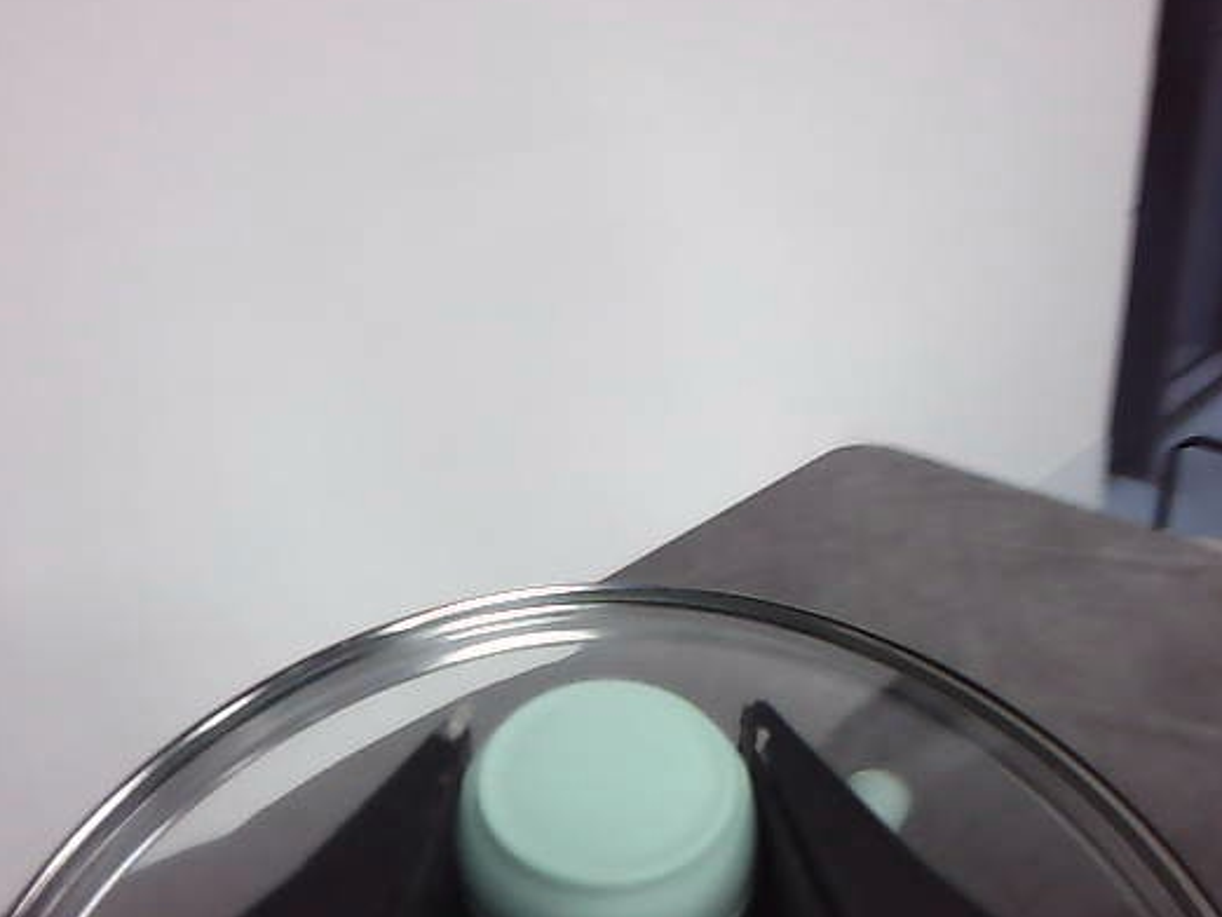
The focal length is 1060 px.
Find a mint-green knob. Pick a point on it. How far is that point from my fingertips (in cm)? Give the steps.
Where the fingertips would meet: at (615, 746), depth: about 12.3 cm
Mint-green knob: at (606, 812), depth: about 10.0 cm
Forward = object depth - fingertip depth = 10.0 - 12.3 = -2.3 cm
Right of the fingertips: about -0.1 cm
Down from the fingertips: about 0.1 cm
Total distance = sqrt(forward^2 + right^2 + down^2) = sqrt((-2.3)^2 + (-0.1)^2 + 0.1^2) = 2.3 cm
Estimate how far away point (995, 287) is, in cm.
122.4
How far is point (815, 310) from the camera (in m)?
1.006
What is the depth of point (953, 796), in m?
0.151
